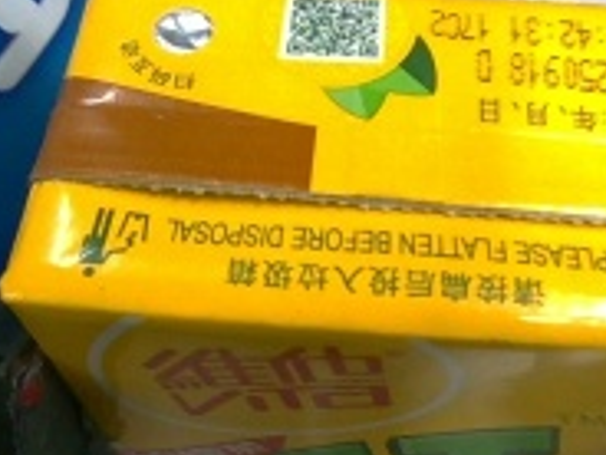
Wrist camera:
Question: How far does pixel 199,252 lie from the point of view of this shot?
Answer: 2.5 in

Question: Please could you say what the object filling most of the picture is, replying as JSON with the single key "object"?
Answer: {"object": "yellow cardboard carton"}

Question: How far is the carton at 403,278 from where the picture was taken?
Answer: 2.4 in

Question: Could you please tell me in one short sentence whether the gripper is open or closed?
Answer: I can't tell, because no part of the gripper is visible in the photo.

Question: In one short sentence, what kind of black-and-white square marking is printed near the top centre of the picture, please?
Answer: It is a QR code.

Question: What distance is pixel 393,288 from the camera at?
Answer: 2.4 in

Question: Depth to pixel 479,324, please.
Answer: 2.4 in

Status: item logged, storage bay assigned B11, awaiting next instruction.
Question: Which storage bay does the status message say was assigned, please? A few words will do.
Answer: Bay B11

